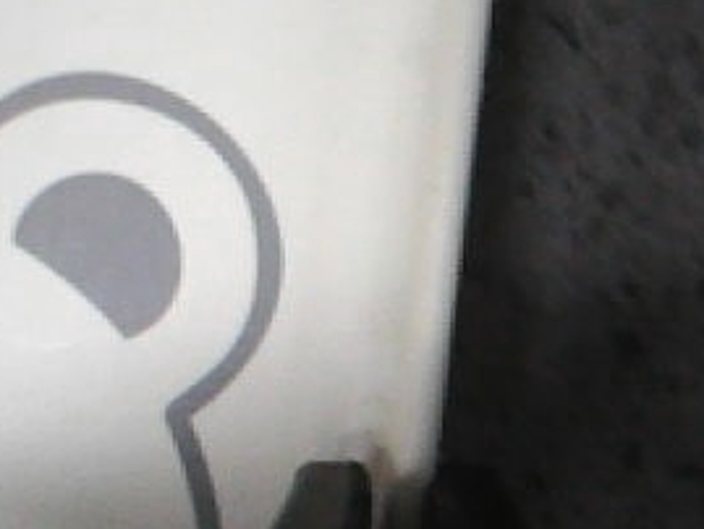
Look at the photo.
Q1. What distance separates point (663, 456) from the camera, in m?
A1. 0.124m

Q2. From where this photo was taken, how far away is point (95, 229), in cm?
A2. 13.0cm

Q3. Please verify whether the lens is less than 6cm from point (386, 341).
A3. no

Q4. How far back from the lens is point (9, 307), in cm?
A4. 13.2cm

